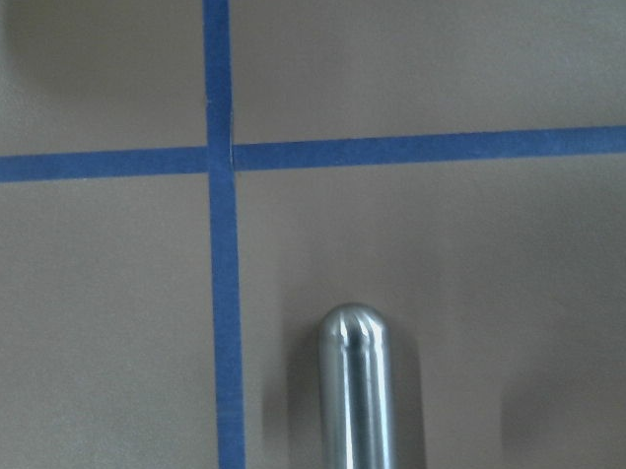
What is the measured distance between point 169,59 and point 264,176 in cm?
5.7

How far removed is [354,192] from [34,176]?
120 mm

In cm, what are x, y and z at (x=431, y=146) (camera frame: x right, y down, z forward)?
(4.3, -3.2, 16.7)

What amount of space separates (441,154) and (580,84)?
56 mm

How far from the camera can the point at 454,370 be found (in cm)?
16.4

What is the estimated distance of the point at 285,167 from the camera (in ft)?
0.553

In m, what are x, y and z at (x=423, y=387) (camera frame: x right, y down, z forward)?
(0.040, 0.055, 0.164)

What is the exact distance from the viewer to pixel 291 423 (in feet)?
0.544

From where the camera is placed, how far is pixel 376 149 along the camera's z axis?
0.549ft

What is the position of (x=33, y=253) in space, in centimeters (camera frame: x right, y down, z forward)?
(-10.5, 0.7, 17.2)

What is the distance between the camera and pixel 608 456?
0.160m

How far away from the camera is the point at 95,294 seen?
17.0 cm

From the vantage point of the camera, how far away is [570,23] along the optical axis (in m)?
0.166

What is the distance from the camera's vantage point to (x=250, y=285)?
0.168 m

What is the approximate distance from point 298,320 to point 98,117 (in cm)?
10.7

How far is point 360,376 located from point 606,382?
89 millimetres

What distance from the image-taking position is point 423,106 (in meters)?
0.167

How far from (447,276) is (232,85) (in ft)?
0.346
